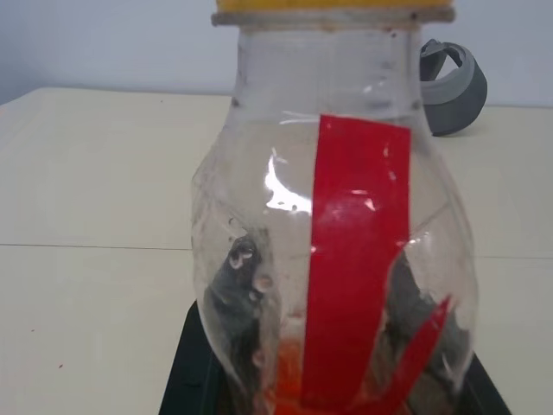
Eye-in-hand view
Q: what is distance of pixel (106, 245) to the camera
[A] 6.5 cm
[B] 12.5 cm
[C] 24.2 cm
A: [C] 24.2 cm
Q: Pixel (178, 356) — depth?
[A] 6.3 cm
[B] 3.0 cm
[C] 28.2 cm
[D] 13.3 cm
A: [A] 6.3 cm
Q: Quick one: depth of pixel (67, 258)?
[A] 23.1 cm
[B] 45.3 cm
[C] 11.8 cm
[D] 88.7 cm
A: [A] 23.1 cm
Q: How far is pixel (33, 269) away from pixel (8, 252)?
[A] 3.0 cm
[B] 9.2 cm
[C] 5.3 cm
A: [A] 3.0 cm
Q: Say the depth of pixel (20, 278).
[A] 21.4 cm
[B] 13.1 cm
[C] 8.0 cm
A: [A] 21.4 cm
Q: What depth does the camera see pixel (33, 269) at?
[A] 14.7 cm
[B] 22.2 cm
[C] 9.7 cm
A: [B] 22.2 cm
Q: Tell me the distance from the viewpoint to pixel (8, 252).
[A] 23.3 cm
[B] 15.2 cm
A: [A] 23.3 cm
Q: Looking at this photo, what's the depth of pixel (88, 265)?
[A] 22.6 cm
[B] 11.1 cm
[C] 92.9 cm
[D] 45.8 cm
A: [A] 22.6 cm
